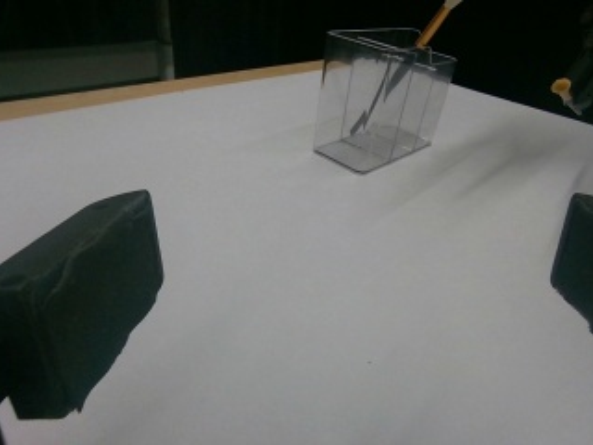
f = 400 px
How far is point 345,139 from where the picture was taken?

around 33.9cm

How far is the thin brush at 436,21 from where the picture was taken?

around 29.9cm

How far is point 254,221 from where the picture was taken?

around 27.1cm

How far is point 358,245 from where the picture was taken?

around 25.9cm

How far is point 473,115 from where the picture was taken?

around 51.6cm

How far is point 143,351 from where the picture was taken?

around 18.1cm

